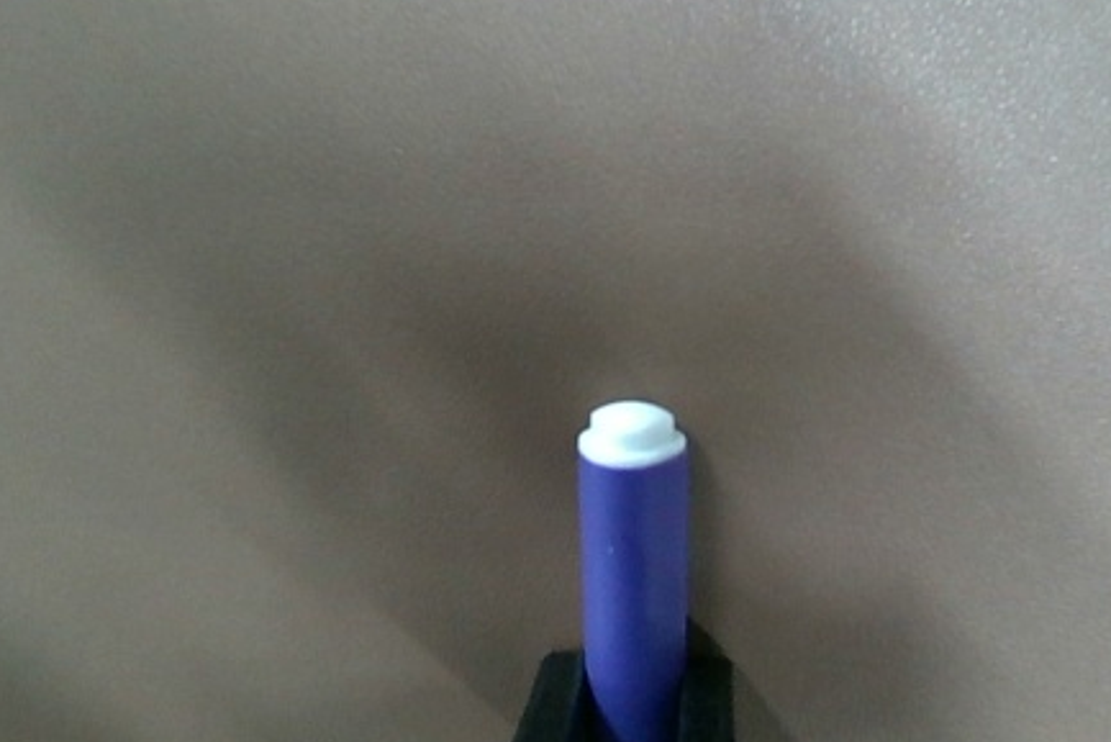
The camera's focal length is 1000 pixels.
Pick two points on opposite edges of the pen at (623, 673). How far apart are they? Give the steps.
Actual size ≈ 1.4 cm
Endpoints: (588, 673), (681, 673)
Size in the image = 681 − 588 = 93 px
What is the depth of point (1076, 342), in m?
0.14
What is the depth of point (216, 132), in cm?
13.8
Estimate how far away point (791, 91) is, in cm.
13.1
